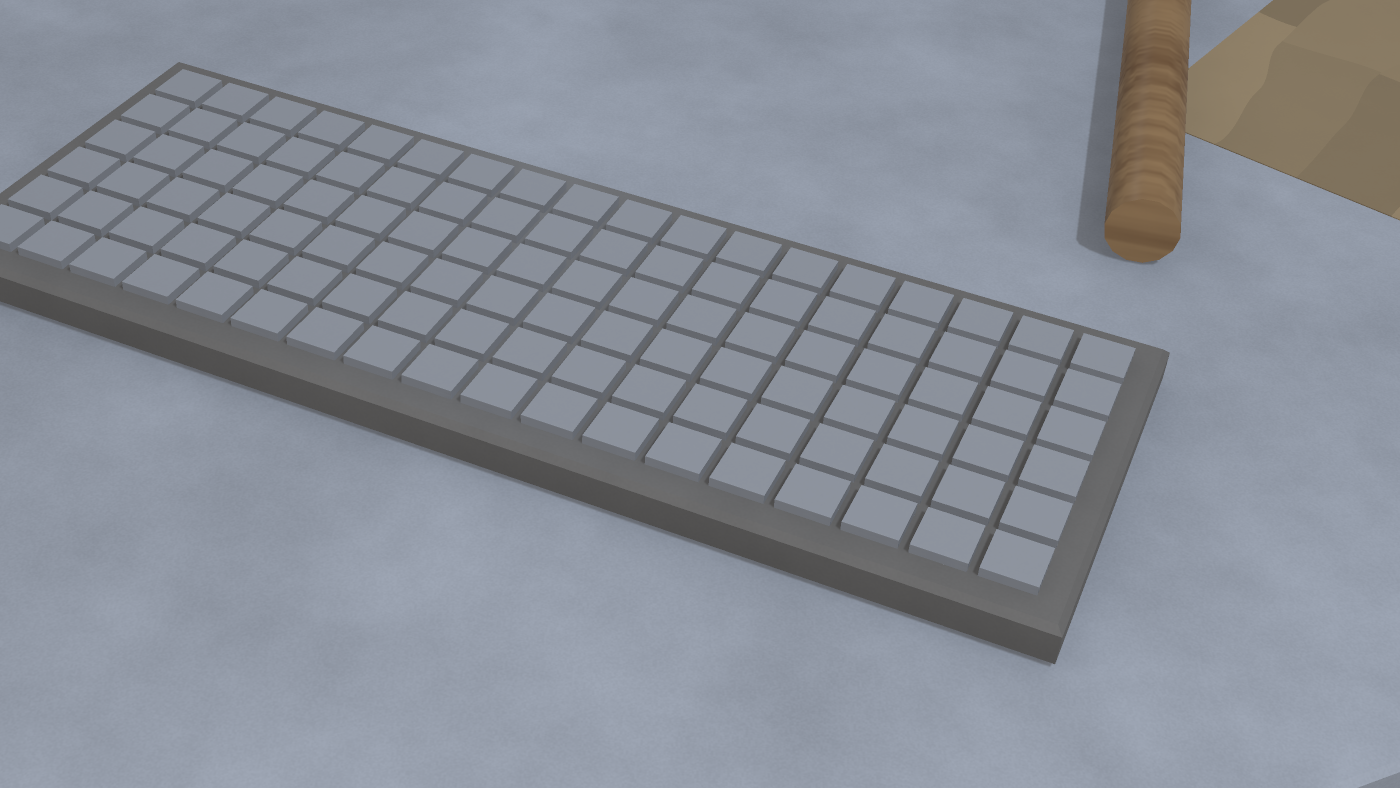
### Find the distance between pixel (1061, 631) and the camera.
47 cm

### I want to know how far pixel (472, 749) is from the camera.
44 cm

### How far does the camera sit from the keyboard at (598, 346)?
54 cm

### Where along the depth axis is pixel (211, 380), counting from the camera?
54 cm

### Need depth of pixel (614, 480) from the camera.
50 cm

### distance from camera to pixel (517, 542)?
50 cm

